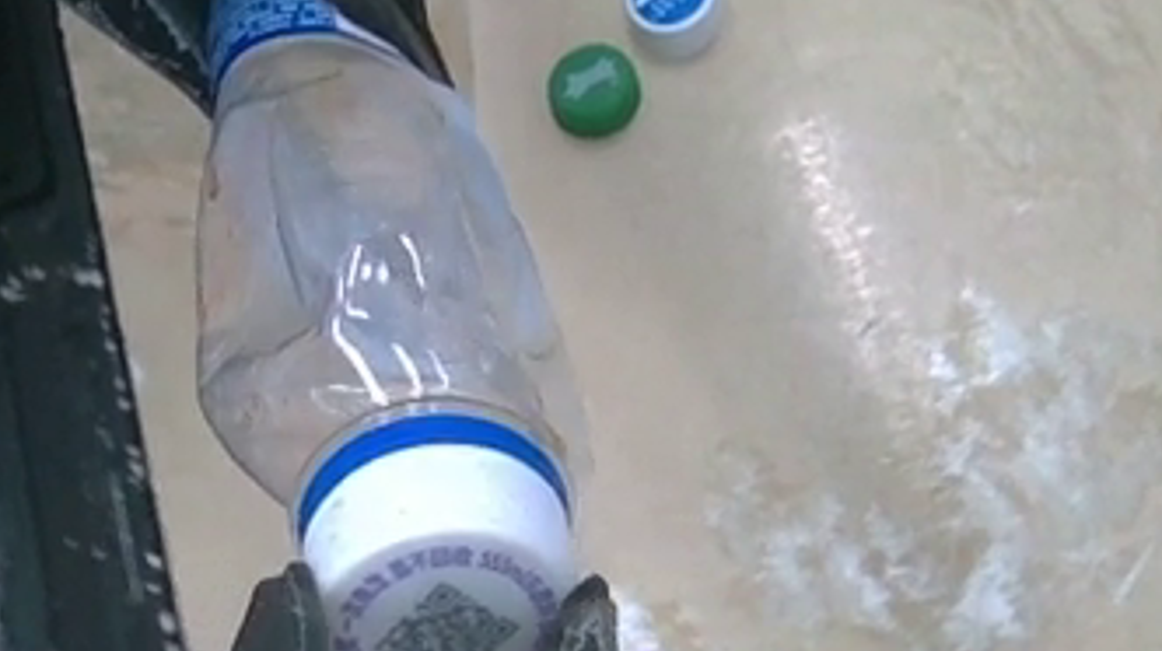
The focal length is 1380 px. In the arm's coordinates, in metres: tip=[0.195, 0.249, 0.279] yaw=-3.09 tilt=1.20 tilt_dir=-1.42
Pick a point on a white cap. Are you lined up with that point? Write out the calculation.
White cap: at (439, 533)
Spot straight below the gripper: (441, 617)
Offset right in the image ≈ 0.003 m
Offset up in the image ≈ 0.006 m
Image right, in the arm's axes = (cos(yaw), sin(yaw)) = (cos(-3.09), sin(-3.09)) = (-0.999, -0.052)
Image up, in the arm's axes = (-sin(yaw), cos(yaw)) = (0.052, -0.999)
Move = offset right × image right + offset up × image up = 0.003 × (-0.999, -0.052) + 0.006 × (0.052, -0.999) = (-0.003, -0.006) m
New position = tip + move = (0.195, 0.249) + (-0.003, -0.006) = (0.192, 0.243) m
Distance to move = √((-0.003)² + (-0.006)²) = 0.007 m
Lined up (within 0.02 m)? 0.007 < 0.02, so yes
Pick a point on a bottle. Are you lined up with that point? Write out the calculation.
Bottle: at (383, 358)
Spot straight below the gripper: (441, 617)
Offset right in the image ≈ -0.006 m
Offset up in the image ≈ 0.029 m
Image right, in the arm's axes = (cos(yaw), sin(yaw)) = (cos(-3.09), sin(-3.09)) = (-0.999, -0.052)
Image up, in the arm's axes = (-sin(yaw), cos(yaw)) = (0.052, -0.999)
Move = offset right × image right + offset up × image up = -0.006 × (-0.999, -0.052) + 0.029 × (0.052, -0.999) = (0.008, -0.029) m
New position = tip + move = (0.195, 0.249) + (0.008, -0.029) = (0.203, 0.220) m
Distance to move = √(0.008² + (-0.029)²) = 0.030 m
Lined up (within 0.02 m)? 0.030 ≥ 0.02, so no
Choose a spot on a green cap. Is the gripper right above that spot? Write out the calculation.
Green cap: at (593, 89)
Spot straight below the gripper: (441, 617)
Offset right in the image ≈ -0.016 m, after correcting for the viewing angle (in raw pixels, the point is right of the landing spot)
Offset up in the image ≈ 0.218 m
Image right, in the arm's axes = (cos(yaw), sin(yaw)) = (cos(-3.09), sin(-3.09)) = (-0.999, -0.052)
Image up, in the arm's axes = (-sin(yaw), cos(yaw)) = (0.052, -0.999)
Move = offset right × image right + offset up × image up = -0.016 × (-0.999, -0.052) + 0.218 × (0.052, -0.999) = (0.027, -0.217) m
New position = tip + move = (0.195, 0.249) + (0.027, -0.217) = (0.222, 0.032) m
Distance to move = √(0.027² + (-0.217)²) = 0.219 m
Lined up (within 0.02 m)? 0.219 ≥ 0.02, so no
